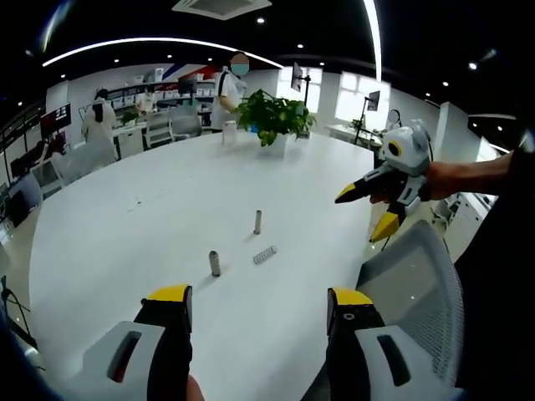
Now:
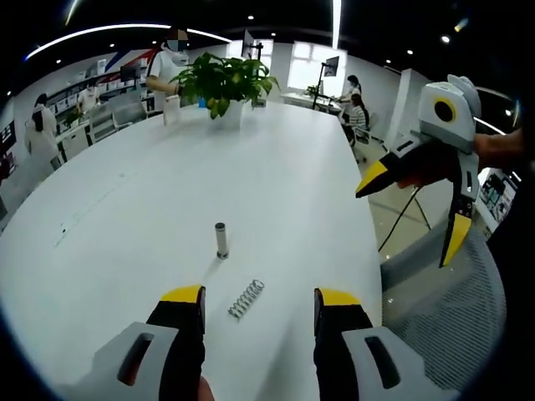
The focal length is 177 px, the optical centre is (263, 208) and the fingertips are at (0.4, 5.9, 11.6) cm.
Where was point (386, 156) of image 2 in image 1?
[359, 180]
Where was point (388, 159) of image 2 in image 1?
[358, 182]
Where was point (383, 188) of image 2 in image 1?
[354, 200]
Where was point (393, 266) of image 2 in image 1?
[370, 263]
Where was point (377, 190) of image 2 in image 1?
[350, 200]
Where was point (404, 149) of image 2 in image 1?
[371, 176]
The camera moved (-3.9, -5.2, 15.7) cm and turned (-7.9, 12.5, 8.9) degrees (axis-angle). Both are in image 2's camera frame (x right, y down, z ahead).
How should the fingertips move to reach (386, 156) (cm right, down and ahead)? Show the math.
Same point in image 1: (359, 180)
Lens distortion: too large to triangulate
Depth by eye ≈ 15.8 cm
Right of the camera ≈ 13.9 cm
Down from the camera ≈ -5.8 cm
From the fingertips = (right, down, depth) - fingertips = (13.9, -5.8, 15.8) - (0.4, 5.9, 11.6) = (13.5, -11.7, 4.2) cm
Between the fingers? no
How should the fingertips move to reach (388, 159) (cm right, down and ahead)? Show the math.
Same point in image 1: (358, 182)
Lens distortion: too large to triangulate
Depth by eye ≈ 15.4 cm
Right of the camera ≈ 13.8 cm
Down from the camera ≈ -5.3 cm
From the fingertips = (right, down, depth) - fingertips = (13.8, -5.3, 15.4) - (0.4, 5.9, 11.6) = (13.4, -11.2, 3.8) cm
Between the fingers? no
